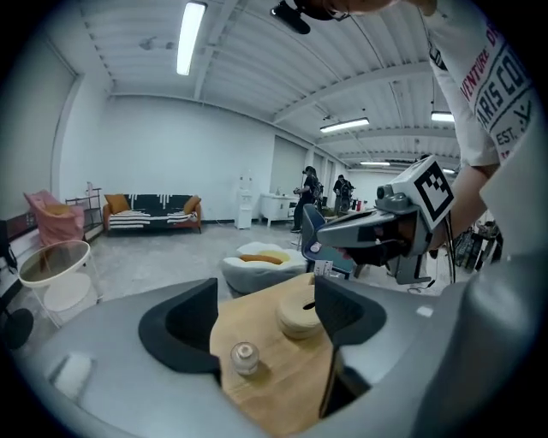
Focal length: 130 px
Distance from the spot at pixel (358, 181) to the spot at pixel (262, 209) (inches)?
196.3 in

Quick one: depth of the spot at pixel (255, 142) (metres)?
3.108 m

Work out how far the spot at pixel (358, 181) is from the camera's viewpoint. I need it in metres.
5.326 m

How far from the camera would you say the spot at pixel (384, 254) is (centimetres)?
13.0 cm

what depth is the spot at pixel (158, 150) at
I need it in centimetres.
193.1 cm

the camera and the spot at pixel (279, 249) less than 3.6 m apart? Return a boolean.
true

